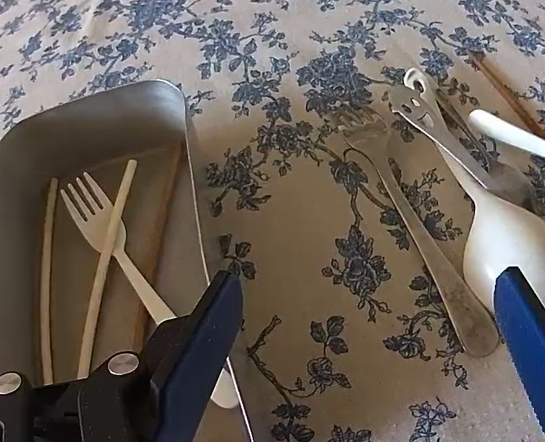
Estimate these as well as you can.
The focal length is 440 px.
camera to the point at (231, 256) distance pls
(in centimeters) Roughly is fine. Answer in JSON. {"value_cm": 23}
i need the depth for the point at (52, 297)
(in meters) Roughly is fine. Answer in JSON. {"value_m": 0.22}
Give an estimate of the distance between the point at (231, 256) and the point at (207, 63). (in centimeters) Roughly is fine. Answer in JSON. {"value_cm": 16}
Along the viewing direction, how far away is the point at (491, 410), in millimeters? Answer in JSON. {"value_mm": 165}
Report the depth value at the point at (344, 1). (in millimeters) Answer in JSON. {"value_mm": 339}
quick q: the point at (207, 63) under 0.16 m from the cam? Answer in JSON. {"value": false}
